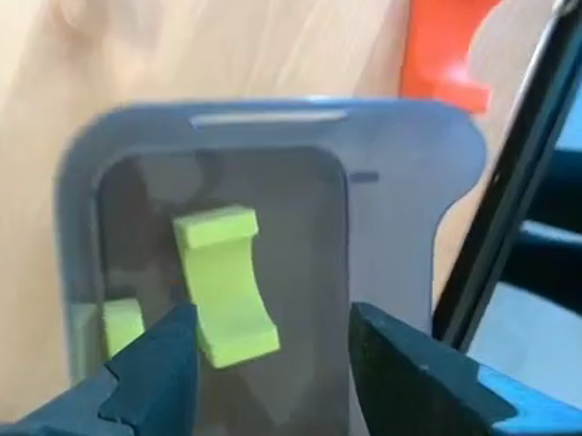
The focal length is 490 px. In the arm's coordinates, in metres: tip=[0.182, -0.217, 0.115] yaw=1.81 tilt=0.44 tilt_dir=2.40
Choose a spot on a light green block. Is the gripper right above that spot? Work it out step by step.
Light green block: at (215, 232)
Spot straight below the gripper: (148, 259)
Gap right in the picture ~ 0.021 m
Gap up in the picture ~ 0.014 m
Picture right, in the arm's axes = (cos(yaw), sin(yaw)) = (cos(1.81), sin(1.81)) = (-0.237, 0.972)
Picture up, in the arm's axes = (-sin(yaw), cos(yaw)) = (-0.972, -0.237)
Move = gap right * picture right + gap up * picture up = 0.021 * (-0.237, 0.972) + 0.014 * (-0.972, -0.237) = (-0.019, 0.017) m
New position = tip + move = (0.182, -0.217) + (-0.019, 0.017) = (0.163, -0.200) m
Distance to move = sqrt((-0.019)**2 + 0.017**2) = 0.025 m
Lined up (within 0.02 m)? 0.025 >= 0.02, so no
